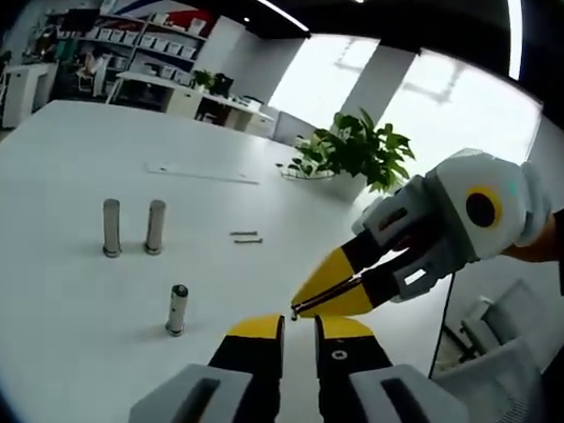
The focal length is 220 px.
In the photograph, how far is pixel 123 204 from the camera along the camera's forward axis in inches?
10.82

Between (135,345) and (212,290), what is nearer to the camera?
(135,345)

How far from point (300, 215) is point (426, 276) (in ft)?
1.360

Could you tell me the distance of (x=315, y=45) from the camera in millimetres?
3399

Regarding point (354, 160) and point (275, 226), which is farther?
point (354, 160)

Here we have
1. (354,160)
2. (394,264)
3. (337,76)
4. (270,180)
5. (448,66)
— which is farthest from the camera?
(337,76)

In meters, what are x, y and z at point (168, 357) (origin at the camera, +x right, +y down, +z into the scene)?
(-0.101, 0.126, 0.145)

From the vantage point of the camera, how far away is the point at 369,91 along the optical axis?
245.5cm

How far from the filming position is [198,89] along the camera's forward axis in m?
2.781

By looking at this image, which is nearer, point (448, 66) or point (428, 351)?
point (428, 351)

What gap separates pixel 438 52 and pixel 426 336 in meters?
3.181

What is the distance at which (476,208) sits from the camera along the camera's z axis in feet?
0.307

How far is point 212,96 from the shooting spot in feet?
9.141

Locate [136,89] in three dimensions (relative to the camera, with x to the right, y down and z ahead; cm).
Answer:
(-257.9, -212.6, 284.5)

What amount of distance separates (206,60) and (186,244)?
545.2 centimetres

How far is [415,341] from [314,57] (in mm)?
4413

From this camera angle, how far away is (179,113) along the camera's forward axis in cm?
242.6

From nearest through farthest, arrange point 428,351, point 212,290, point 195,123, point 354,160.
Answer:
1. point 212,290
2. point 428,351
3. point 354,160
4. point 195,123

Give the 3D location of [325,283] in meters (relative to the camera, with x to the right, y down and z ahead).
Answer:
(0.027, 0.045, 0.133)

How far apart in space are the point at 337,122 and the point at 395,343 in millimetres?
811

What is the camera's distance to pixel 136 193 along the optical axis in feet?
1.025

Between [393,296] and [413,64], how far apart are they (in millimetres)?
3128

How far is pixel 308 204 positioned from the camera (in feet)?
2.061
